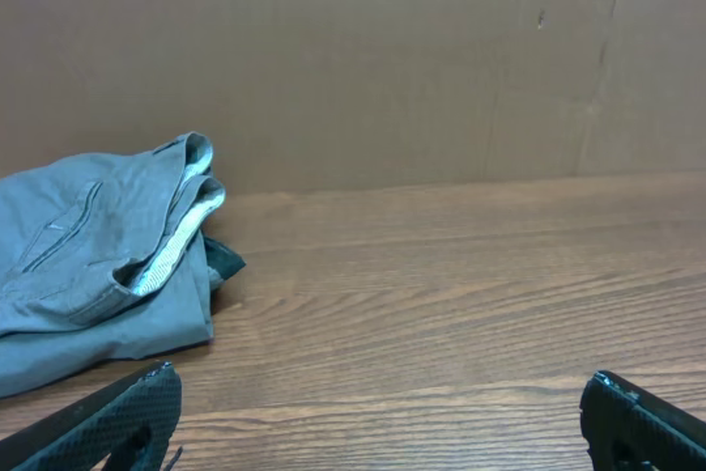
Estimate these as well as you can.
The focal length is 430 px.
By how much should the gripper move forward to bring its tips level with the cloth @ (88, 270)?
20.4 centimeters
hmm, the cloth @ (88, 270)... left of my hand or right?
left
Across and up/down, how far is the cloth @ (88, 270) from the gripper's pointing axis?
left by 22.4 centimeters / down by 9.1 centimeters
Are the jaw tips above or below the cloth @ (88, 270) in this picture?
below
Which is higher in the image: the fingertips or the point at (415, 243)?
the point at (415, 243)
